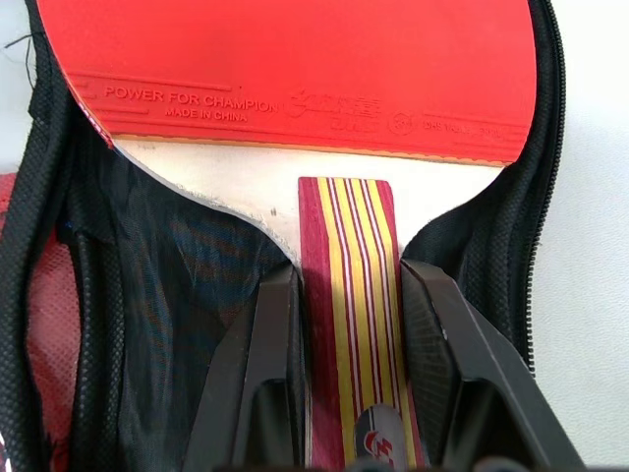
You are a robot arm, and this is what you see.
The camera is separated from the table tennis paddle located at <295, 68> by 0.10 m.
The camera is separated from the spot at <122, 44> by 0.09 m.
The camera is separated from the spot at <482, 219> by 0.13 m.
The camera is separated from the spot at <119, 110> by 0.09 m.
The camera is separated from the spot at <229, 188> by 0.09 m.
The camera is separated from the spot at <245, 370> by 0.06 m.
